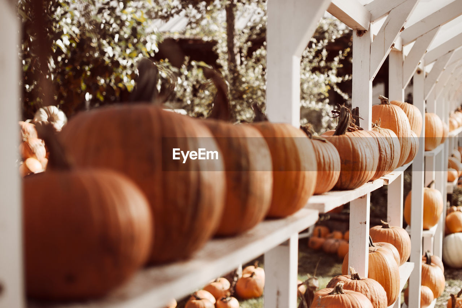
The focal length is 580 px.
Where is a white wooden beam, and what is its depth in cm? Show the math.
Location: (417, 55)
Opposite edges: (402, 86), (437, 26)
Apparent size = sqrt((437 - 402)**2 + (86 - 26)**2) = 69 px
Physical size ~ 43.1 cm
Depth = focal length * physical size / apparent size = 580 * 43.1 / 69 = 362.3 cm
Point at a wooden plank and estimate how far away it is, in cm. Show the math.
Location: (341, 197)
Opposite edges: (306, 207), (382, 184)
Apparent size = sqrt((382 - 306)**2 + (207 - 184)**2) = 79 px
Physical size ~ 29.2 cm
Depth = focal length * physical size / apparent size = 580 * 29.2 / 79 = 214.4 cm
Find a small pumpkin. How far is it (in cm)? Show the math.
Location: (392, 238)
Opposite edges: (374, 226), (410, 251)
Apparent size = sqrt((410 - 374)**2 + (251 - 226)**2) = 44 px
Physical size ~ 27.0 cm
Depth = focal length * physical size / apparent size = 580 * 27.0 / 44 = 355.9 cm
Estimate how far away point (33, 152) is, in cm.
342.5
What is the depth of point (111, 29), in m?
4.398
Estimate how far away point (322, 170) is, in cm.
212.1
